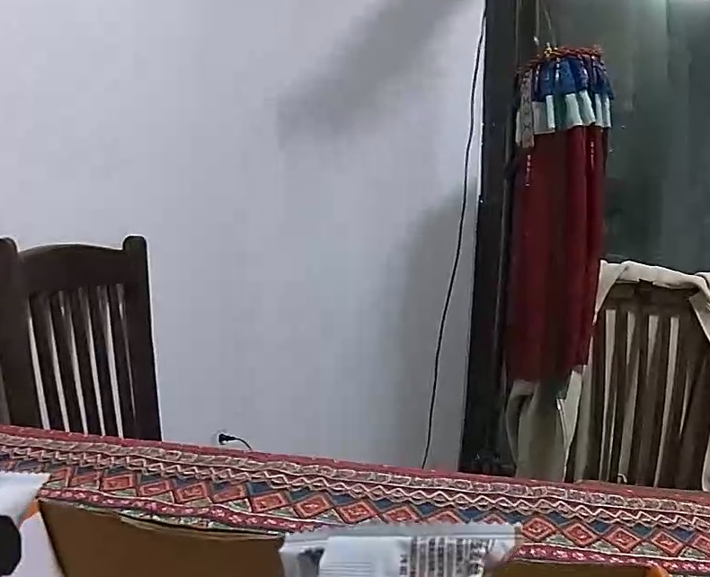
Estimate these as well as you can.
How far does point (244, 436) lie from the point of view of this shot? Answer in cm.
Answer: Point (244, 436) sits about 177.7 cm away.
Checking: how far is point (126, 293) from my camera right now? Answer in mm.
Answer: Approximately 1177 mm.
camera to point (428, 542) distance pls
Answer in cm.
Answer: About 13.2 cm.
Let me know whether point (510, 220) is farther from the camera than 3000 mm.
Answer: No
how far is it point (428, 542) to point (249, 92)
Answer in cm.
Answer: My estimate is 174.6 cm.
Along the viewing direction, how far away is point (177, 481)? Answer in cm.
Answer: It's about 55.6 cm away.
